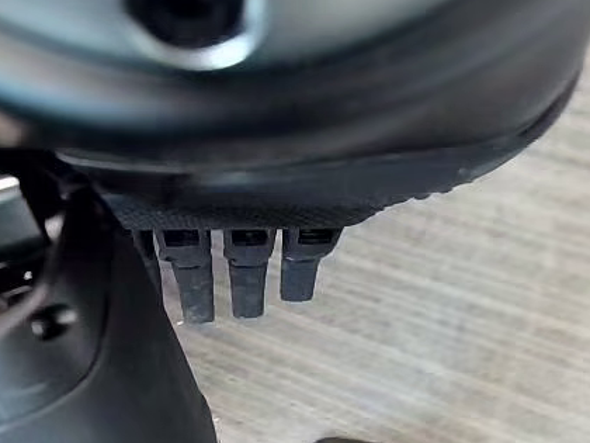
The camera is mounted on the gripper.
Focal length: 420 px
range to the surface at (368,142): 2.5 in
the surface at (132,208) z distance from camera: 2.9 in
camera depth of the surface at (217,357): 27.0 in
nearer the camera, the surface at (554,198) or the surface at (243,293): The surface at (243,293)
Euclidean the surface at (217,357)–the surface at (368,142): 26.9 in
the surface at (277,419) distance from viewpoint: 25.2 in
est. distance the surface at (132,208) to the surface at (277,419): 25.5 in
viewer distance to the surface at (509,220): 26.8 in
